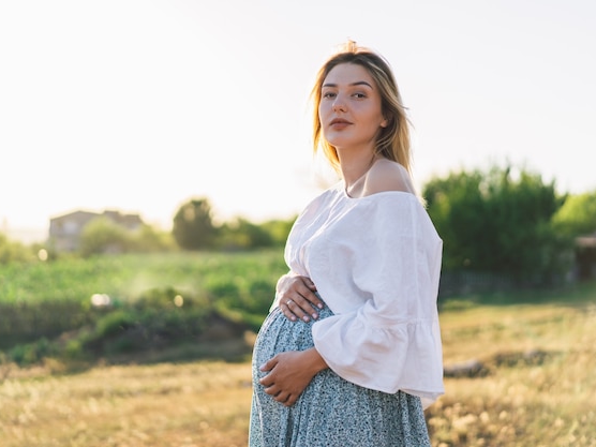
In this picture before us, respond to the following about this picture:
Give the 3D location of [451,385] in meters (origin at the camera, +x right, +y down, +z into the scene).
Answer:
(1.33, 1.40, 6.32)

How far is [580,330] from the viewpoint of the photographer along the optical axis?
10146 millimetres

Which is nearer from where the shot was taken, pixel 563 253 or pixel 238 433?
pixel 238 433

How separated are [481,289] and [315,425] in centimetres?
2934

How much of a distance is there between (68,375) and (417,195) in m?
12.5

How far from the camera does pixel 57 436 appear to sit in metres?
5.75

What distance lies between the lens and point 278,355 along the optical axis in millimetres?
2339

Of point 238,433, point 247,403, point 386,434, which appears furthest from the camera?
point 247,403

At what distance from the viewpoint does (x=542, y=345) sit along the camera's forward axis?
876 centimetres

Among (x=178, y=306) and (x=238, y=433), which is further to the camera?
(x=178, y=306)

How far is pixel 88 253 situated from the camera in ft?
132

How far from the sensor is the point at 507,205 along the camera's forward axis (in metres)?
29.6

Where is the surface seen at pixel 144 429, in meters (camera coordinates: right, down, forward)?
(-1.23, 1.65, 5.87)

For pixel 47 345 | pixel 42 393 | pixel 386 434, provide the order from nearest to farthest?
pixel 386 434
pixel 42 393
pixel 47 345

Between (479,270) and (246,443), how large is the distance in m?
26.8

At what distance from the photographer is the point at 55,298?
834 inches

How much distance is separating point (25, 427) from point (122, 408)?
131 centimetres

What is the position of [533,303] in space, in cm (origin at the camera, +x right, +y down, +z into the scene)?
(732, 250, 2272)

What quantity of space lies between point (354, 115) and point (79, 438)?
4242 millimetres

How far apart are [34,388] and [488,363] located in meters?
5.76

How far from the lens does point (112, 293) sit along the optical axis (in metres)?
23.1

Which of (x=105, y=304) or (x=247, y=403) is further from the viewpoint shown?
(x=105, y=304)

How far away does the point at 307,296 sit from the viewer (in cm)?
239
